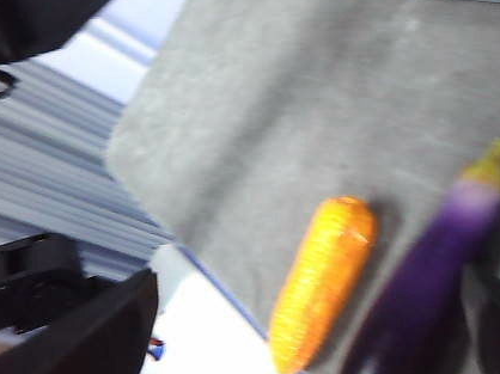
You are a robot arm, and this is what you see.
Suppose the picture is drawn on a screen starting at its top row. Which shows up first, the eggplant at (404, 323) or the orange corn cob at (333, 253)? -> the orange corn cob
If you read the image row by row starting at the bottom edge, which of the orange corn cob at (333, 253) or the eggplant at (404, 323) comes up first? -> the eggplant
